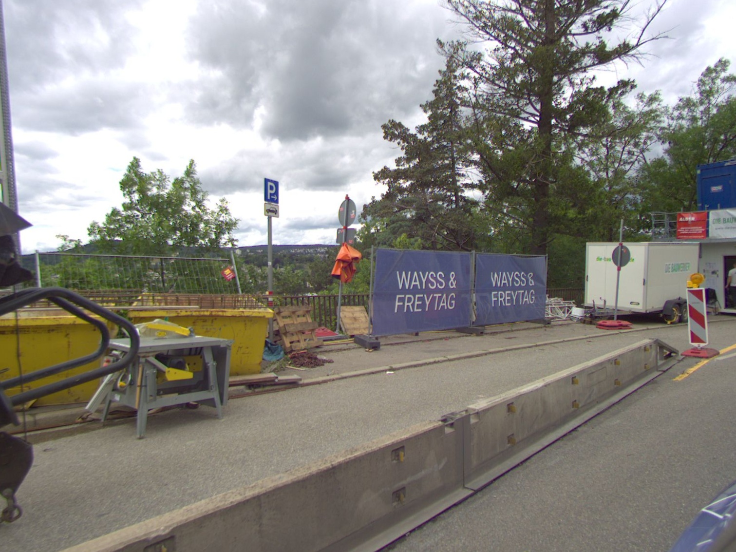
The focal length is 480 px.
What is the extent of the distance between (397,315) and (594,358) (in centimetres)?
374

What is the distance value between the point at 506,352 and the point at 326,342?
11.7 feet

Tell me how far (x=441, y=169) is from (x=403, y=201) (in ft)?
7.38

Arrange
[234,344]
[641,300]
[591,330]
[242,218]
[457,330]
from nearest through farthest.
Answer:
[234,344], [242,218], [457,330], [591,330], [641,300]

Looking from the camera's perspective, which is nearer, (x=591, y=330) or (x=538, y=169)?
(x=591, y=330)

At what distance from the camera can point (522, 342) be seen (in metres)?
10.9

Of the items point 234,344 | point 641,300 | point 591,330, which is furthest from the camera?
point 641,300

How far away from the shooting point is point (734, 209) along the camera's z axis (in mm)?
18370

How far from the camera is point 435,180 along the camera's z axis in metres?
21.3

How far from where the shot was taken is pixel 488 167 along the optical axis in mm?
18980

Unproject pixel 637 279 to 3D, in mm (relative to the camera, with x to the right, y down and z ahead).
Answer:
(8137, 107, 15393)

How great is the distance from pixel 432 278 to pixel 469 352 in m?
2.11

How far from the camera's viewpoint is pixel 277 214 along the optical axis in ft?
28.6

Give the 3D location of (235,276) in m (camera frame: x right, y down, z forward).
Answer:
(-3.08, 0.02, 11.06)

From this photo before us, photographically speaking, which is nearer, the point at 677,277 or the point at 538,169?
the point at 677,277

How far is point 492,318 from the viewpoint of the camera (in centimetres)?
1278

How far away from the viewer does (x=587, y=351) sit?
10.0m

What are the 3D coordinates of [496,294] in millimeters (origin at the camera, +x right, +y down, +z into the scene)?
(3283, 456, 12804)

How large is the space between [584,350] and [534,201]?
30.8 ft

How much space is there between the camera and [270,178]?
8659 millimetres

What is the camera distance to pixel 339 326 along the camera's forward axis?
417 inches

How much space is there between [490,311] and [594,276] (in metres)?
5.73

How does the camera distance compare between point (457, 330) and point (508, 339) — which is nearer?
point (508, 339)
